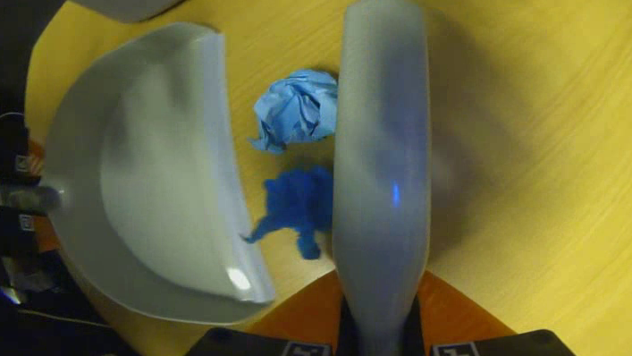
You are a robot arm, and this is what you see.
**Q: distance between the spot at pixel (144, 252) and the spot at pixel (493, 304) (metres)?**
0.252

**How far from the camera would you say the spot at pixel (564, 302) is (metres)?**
0.127

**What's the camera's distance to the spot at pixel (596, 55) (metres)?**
0.091

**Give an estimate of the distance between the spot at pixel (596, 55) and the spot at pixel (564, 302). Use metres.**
0.194

